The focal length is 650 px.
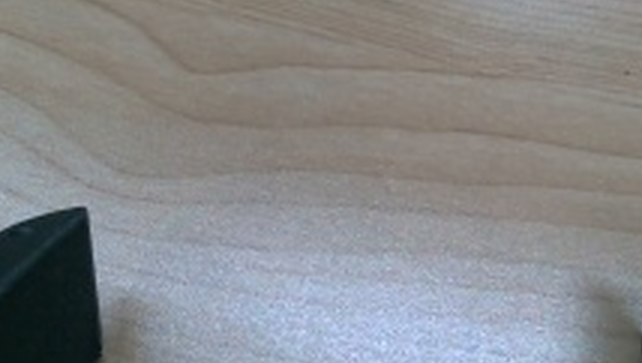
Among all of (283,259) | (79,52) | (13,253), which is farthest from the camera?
(79,52)

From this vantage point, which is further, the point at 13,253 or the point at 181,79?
the point at 181,79

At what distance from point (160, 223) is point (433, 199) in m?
0.05

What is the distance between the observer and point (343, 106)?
12.4 centimetres

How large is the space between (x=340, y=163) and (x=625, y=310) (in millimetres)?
53

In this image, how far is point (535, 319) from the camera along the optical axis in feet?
0.34

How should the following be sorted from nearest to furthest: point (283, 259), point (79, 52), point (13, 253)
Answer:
point (13, 253)
point (283, 259)
point (79, 52)

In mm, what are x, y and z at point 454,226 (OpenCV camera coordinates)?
(23, 8, 112)

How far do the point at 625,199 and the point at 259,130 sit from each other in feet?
0.22

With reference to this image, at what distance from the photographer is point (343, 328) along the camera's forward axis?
0.10 meters

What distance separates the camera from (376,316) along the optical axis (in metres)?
0.10

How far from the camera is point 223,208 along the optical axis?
11.3cm

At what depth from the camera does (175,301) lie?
0.10 meters

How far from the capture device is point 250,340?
0.10 m

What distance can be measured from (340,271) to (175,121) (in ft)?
0.14

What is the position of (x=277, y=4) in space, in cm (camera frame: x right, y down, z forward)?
(-0.9, -3.7, 13.6)

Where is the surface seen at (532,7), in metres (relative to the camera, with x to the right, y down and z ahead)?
(0.044, -0.036, 0.137)

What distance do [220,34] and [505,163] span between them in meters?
0.06

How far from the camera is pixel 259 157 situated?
118mm

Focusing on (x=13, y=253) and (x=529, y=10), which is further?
(x=529, y=10)

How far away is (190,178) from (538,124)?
0.07 m

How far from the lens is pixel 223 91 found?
4.92 inches
